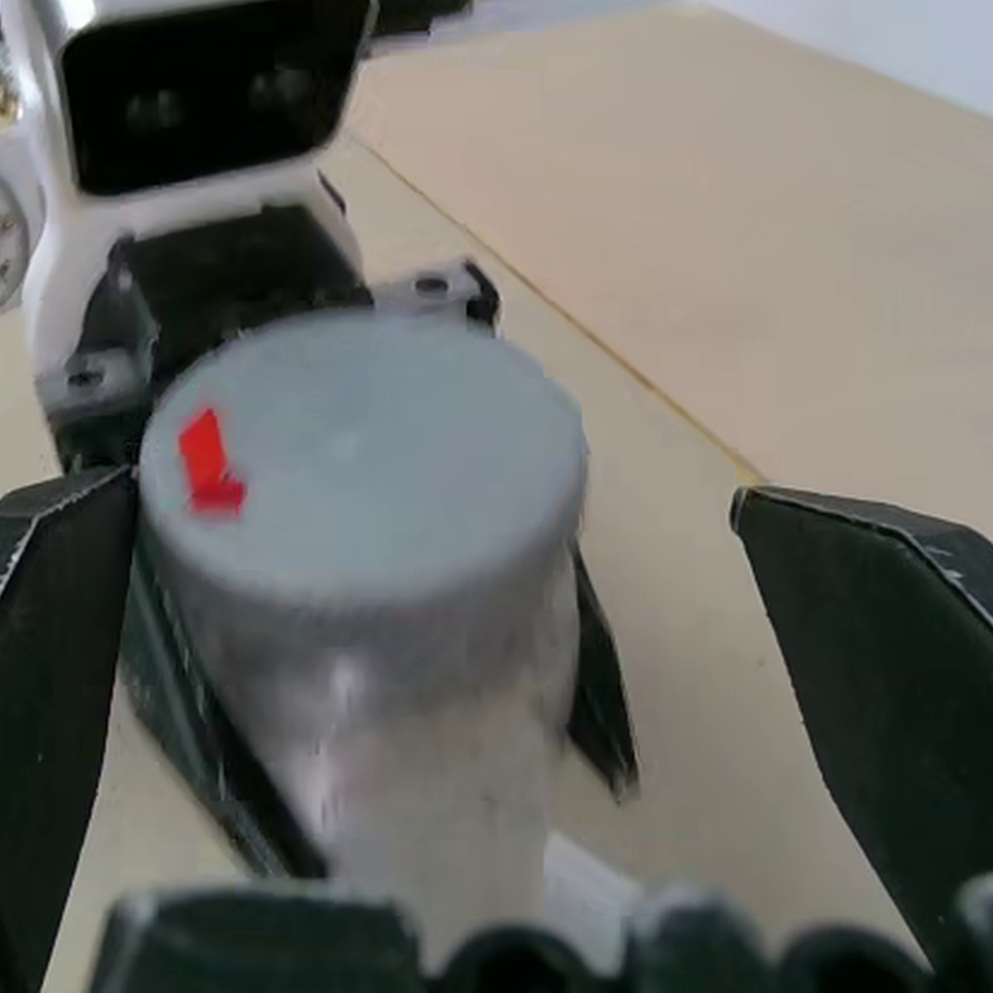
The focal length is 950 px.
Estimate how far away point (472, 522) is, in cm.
8.9
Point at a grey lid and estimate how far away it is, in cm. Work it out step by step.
Pixel: (407, 453)
Edges: (140, 461), (585, 461)
Apparent size = 585 − 140 = 445 px
Physical size ≈ 4.6 cm
Depth = focal length × physical size / apparent size = 950 × 4.6 / 445 = 9.8 cm
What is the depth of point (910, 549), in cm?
7.4
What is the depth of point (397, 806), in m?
0.098
